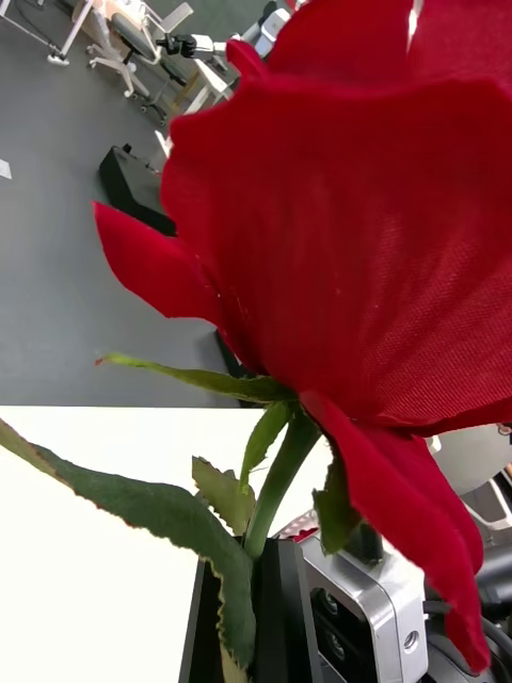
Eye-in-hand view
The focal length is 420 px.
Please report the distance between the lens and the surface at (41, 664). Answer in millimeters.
374 millimeters
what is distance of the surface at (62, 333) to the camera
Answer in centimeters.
173.4 centimeters
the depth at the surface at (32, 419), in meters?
0.519 meters
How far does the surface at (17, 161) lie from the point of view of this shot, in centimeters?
224.5 centimeters
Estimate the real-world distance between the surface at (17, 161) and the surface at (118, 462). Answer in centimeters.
230.7 centimeters
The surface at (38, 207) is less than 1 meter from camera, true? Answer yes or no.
No
